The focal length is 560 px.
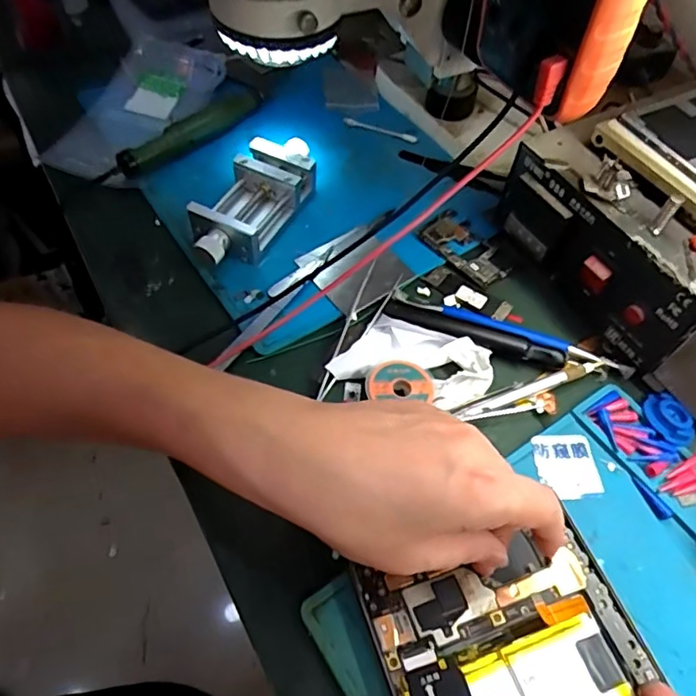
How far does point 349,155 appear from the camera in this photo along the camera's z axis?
50.3 centimetres

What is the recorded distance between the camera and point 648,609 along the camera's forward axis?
0.298 m

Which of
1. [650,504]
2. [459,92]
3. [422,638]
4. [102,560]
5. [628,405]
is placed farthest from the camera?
[102,560]

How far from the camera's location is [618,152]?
36.4cm

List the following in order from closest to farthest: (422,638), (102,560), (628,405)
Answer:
(422,638), (628,405), (102,560)

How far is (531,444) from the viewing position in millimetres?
349

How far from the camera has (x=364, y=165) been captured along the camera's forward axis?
19.84 inches

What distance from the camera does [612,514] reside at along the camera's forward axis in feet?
1.070

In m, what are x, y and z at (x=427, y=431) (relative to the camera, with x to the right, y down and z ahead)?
(0.035, 0.037, 0.247)

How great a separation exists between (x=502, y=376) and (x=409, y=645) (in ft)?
0.599

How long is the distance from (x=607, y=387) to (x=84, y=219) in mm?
404

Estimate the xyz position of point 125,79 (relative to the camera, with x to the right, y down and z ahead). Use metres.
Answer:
(-0.221, -0.267, 0.554)

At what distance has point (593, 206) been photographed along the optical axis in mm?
354

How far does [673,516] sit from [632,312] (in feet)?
0.407

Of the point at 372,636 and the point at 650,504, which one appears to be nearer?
the point at 372,636

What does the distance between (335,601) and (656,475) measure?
204 millimetres

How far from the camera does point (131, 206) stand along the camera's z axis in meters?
0.449

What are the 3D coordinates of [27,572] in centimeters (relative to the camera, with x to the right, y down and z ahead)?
(-56.7, 39.7, 98.8)

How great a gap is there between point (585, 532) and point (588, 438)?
0.196 feet

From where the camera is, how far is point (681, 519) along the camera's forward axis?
323mm

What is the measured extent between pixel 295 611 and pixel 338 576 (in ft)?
0.092

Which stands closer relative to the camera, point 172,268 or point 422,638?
point 422,638

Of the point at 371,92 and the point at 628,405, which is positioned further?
the point at 371,92
